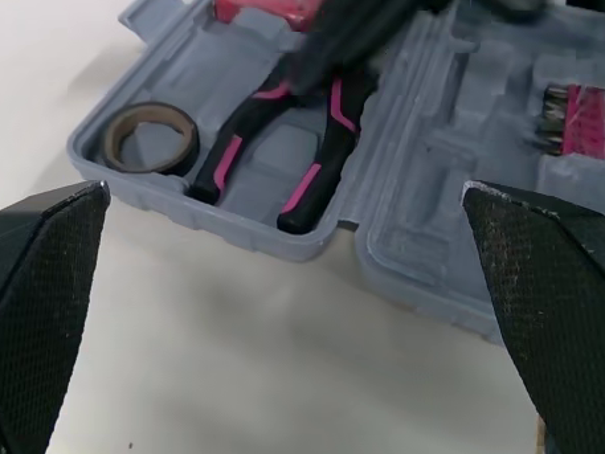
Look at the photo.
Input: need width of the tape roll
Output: 0.045 m.
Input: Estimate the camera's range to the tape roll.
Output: 0.248 m.
